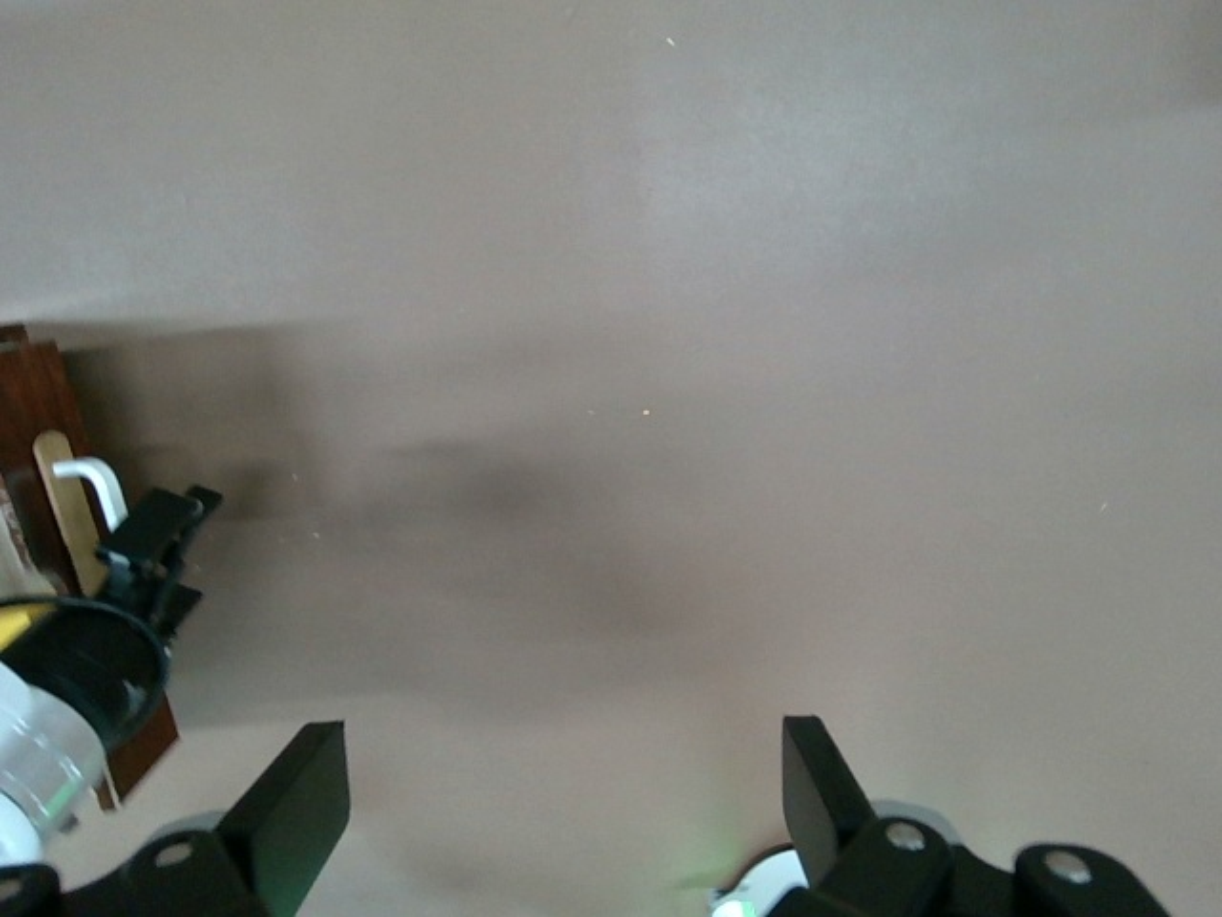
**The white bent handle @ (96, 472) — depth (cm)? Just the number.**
48.7

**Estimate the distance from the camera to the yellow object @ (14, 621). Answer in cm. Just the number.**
43.1

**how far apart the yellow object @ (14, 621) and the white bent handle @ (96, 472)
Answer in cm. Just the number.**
10.4

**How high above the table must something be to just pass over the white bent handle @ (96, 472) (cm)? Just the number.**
16.2

